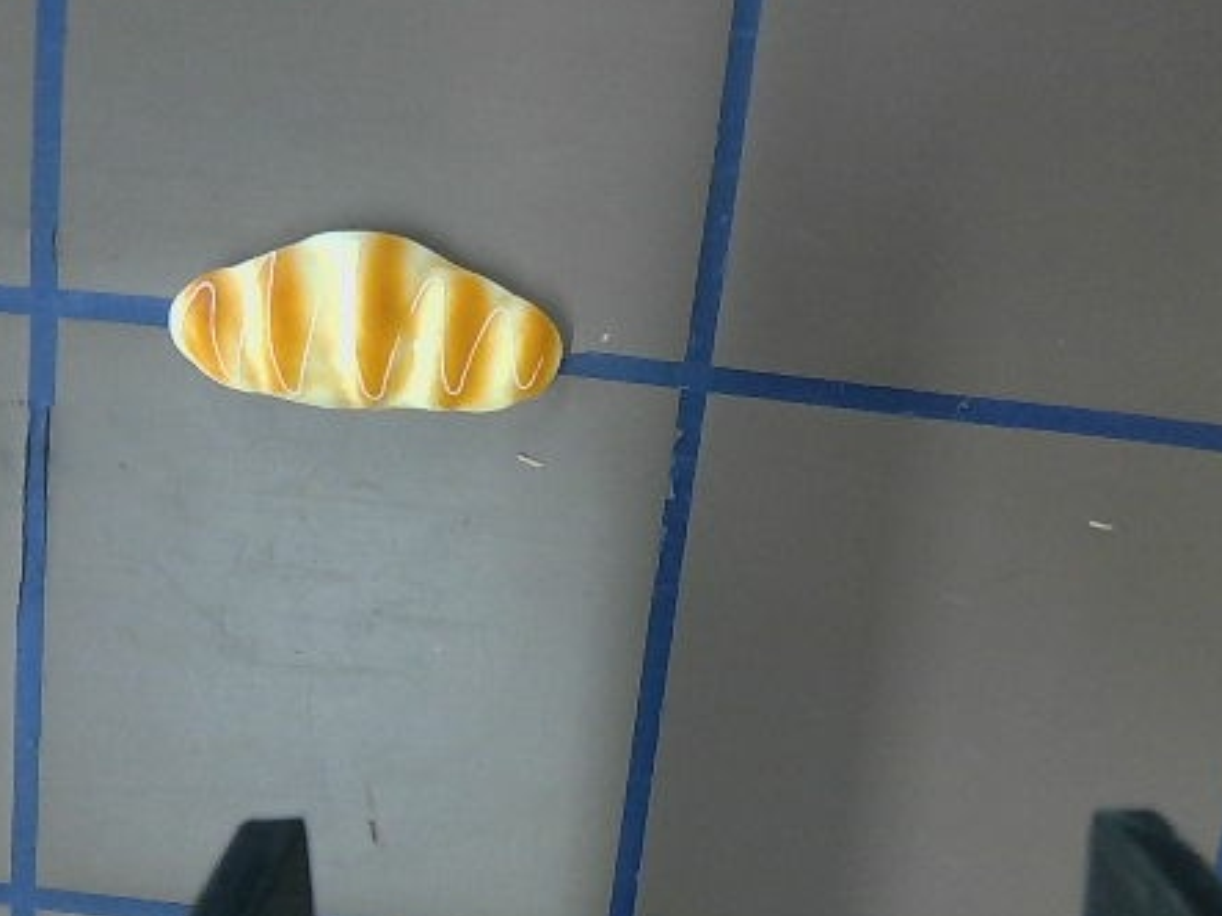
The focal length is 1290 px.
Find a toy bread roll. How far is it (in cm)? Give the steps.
Position in the image: (368, 329)
Edges: (169, 316), (558, 326)
Span in pixels = √((558 − 169)² + (326 − 316)²) = 389 px
Physical span ≈ 13.6 cm
Depth = focal length × physical span ÷ span in pixels = 1290 × 13.6 ÷ 389 = 45.1 cm
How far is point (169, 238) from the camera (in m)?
0.466
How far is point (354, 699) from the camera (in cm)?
50.6
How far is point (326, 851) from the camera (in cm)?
51.9
